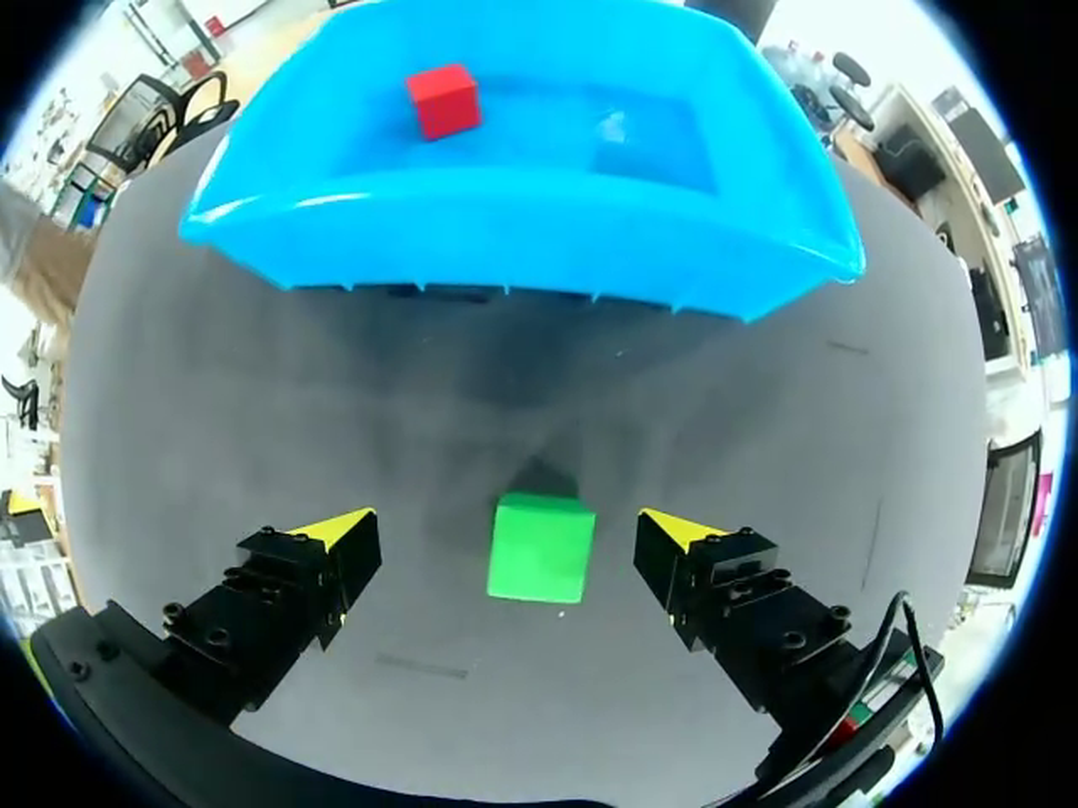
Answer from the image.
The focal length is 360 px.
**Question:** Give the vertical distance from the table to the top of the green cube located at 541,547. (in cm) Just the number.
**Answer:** 3.1

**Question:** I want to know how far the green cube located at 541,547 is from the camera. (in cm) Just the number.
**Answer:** 9.8

